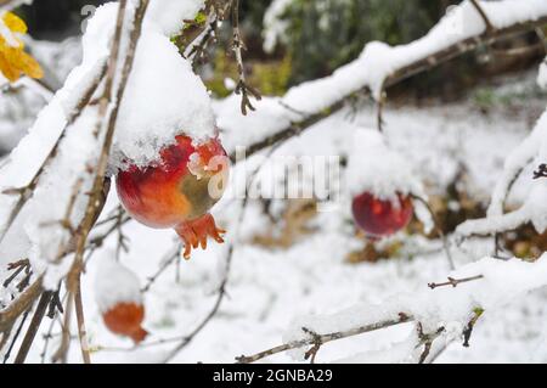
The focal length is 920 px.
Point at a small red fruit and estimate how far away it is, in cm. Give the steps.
Position in the image: (179, 190)
Endpoints: (131, 215), (227, 163)
Apparent size = sqrt((227 - 131)**2 + (215 - 163)**2) = 109 px
Real size ~ 7.8 cm
Depth = focal length * real size / apparent size = 920 * 7.8 / 109 = 65.8 cm
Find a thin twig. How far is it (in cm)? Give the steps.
Position in the image: (326, 338)
Endpoints: (237, 360), (412, 316)
Apparent size = sqrt((412 - 237)**2 + (360 - 316)**2) = 180 px
Real size ~ 13.9 cm
Depth = focal length * real size / apparent size = 920 * 13.9 / 180 = 71.0 cm
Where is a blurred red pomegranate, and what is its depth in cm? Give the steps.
Position in the image: (382, 214)
Endpoints: (353, 213), (411, 215)
Apparent size = sqrt((411 - 353)**2 + (215 - 213)**2) = 58 px
Real size ~ 6.9 cm
Depth = focal length * real size / apparent size = 920 * 6.9 / 58 = 109.4 cm
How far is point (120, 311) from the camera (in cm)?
118.4
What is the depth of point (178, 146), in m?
0.654
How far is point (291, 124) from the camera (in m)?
1.090
